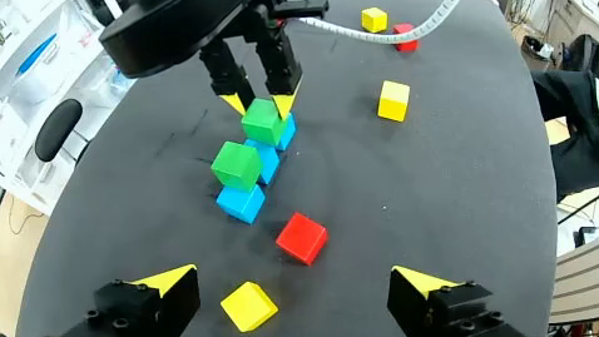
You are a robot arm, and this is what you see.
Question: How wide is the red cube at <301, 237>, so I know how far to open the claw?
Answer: Roughly 3.3 cm.

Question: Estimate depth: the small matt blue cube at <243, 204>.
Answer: Roughly 22.6 cm from the viewpoint.

